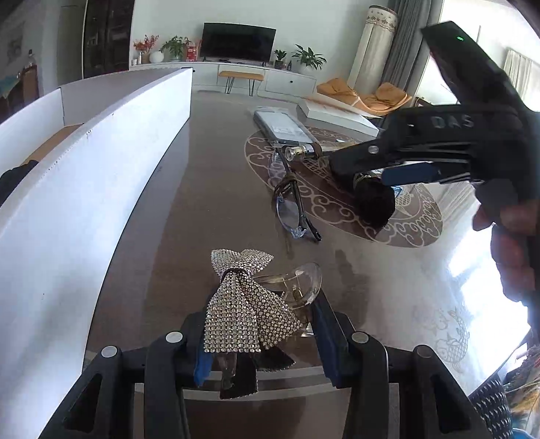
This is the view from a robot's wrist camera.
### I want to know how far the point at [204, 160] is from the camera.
28.0 cm

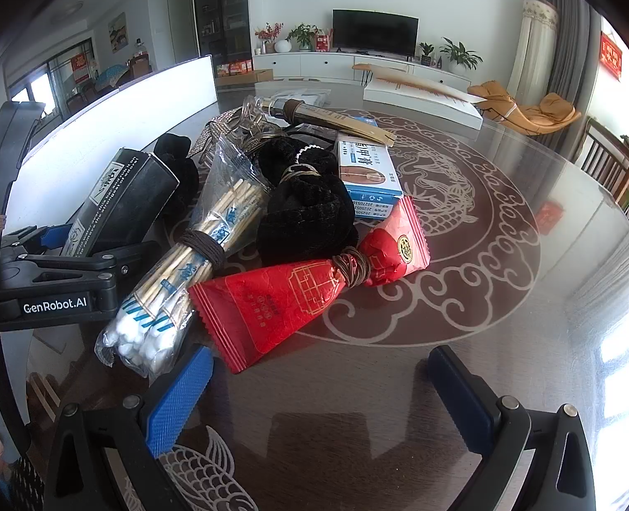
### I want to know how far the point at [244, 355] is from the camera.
10.4 cm

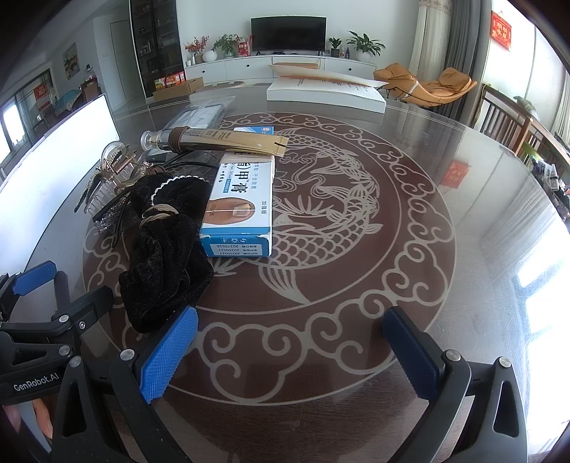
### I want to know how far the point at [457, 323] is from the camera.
10.6 cm

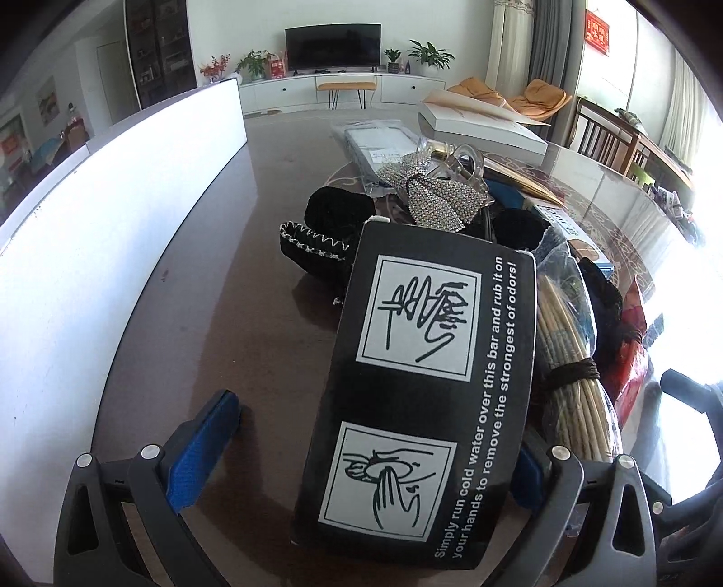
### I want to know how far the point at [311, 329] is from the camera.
13.9 cm

